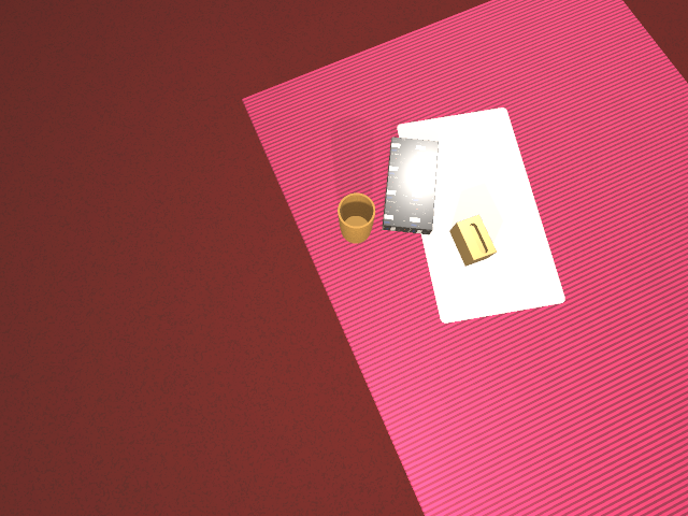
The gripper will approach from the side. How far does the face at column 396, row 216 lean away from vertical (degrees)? 90
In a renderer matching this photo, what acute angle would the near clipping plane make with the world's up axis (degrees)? 76
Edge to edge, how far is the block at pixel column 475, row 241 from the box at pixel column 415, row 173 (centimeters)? 4.1
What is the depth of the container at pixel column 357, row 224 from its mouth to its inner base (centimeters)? 10.6
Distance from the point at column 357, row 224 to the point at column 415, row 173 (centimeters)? 16.1
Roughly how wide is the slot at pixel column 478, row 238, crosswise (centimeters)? 1.5
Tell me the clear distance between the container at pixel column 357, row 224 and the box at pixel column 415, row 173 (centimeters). 2.1
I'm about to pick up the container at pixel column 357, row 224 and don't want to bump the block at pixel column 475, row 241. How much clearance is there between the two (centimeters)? 16.3
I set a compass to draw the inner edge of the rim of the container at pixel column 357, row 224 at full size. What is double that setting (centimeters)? 6.2
